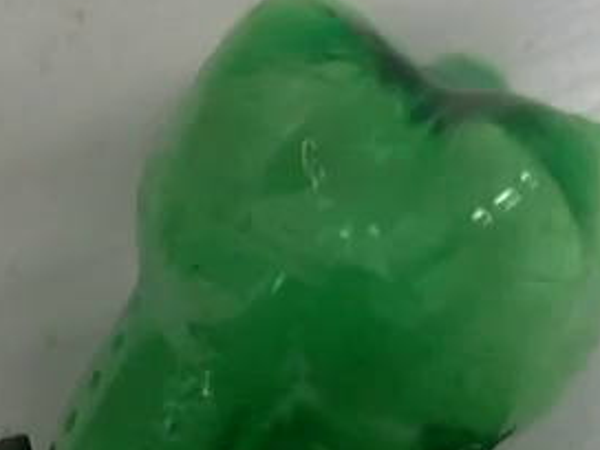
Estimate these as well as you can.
Q1. What distance is pixel (193, 279) from the camera at?
A1. around 104 mm

Q2. Tell me: pixel (34, 23) or pixel (148, 248), which is nearer the camera?
A2. pixel (148, 248)

Q3. How long would a straight line from pixel (34, 23) to pixel (294, 60) be?
A3. around 75 mm

Q4. Is pixel (587, 420) nearer to the point the photo was taken from than pixel (294, 60)? True or false?
A4. false

Q5. Depth check: which is nearer the camera, pixel (120, 259) or pixel (268, 296)?
A5. pixel (268, 296)

Q6. Measure how far pixel (193, 279) and pixel (587, 420) are from each other.
A6. around 80 mm

